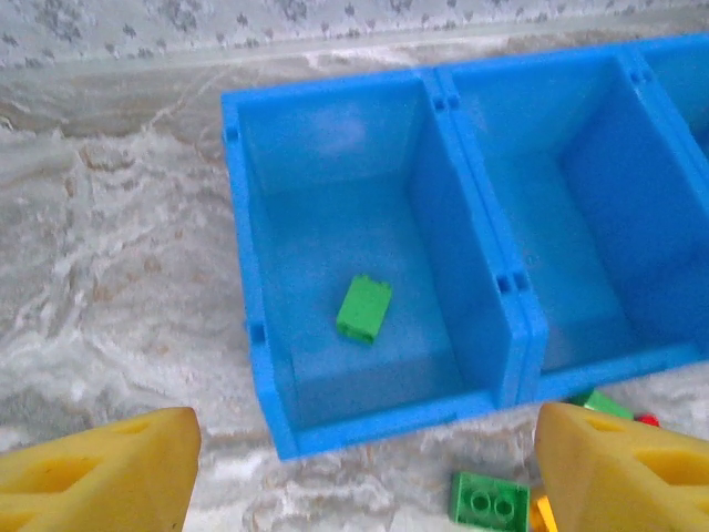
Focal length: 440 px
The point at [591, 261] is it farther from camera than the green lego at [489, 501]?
Yep.
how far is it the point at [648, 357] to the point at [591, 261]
10.8 centimetres.
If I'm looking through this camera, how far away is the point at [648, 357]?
29.6 centimetres.
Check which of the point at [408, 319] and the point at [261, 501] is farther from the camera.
The point at [408, 319].
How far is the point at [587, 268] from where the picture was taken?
37.7 centimetres.
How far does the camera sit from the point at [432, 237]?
35.0 centimetres.
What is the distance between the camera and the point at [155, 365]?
33.3 centimetres.
